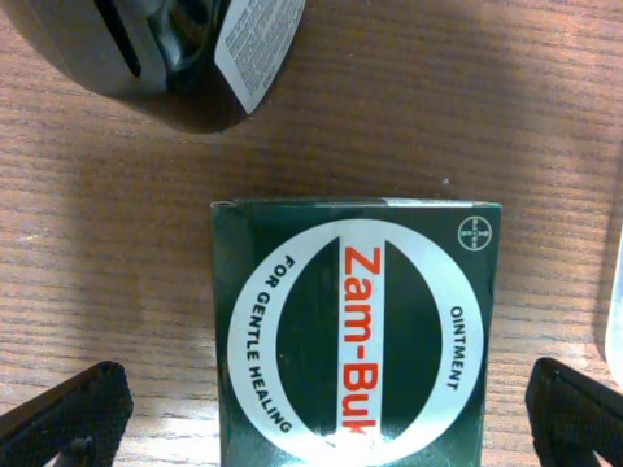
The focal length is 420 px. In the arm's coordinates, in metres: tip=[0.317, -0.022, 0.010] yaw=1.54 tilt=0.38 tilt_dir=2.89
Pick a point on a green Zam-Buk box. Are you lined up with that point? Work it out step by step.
Green Zam-Buk box: at (354, 279)
Where the gripper would land: (314, 383)
Error right in the picture ≈ 0.007 m
Error up in the picture ≈ 0.025 m
Picture right, in the arm's axes = (cos(yaw), sin(yaw)) = (cos(1.54), sin(1.54)) = (0.031, 1.000)
Picture up, in the arm's axes = (-sin(yaw), cos(yaw)) = (-1.000, 0.031)
Move = error right × picture right + error up × picture up = 0.007 × (0.031, 1.000) + 0.025 × (-1.000, 0.031) = (-0.025, 0.008) m
Goal = tip + move = (0.317, -0.022) + (-0.025, 0.008) = (0.292, -0.014) m
Length of the move = √((-0.025)² + 0.008²) = 0.026 m
Lined up (within 0.02 m)? 0.026 ≥ 0.02, so no
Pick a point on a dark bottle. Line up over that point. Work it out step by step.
Dark bottle: at (181, 57)
Where the gripper would land: (314, 383)
Error right in the picture ≈ -0.022 m
Error up in the picture ≈ 0.060 m
Picture right, in the arm's axes = (cos(yaw), sin(yaw)) = (cos(1.54), sin(1.54)) = (0.031, 1.000)
Picture up, in the arm's axes = (-sin(yaw), cos(yaw)) = (-1.000, 0.031)
Move = error right × picture right + error up × picture up = -0.022 × (0.031, 1.000) + 0.060 × (-1.000, 0.031) = (-0.061, -0.020) m
Goal = tip + move = (0.317, -0.022) + (-0.061, -0.020) = (0.256, -0.042) m
Length of the move = √((-0.061)² + (-0.020)²) = 0.064 m
Lined up already (within 0.02 m)? 0.064 ≥ 0.02, so no
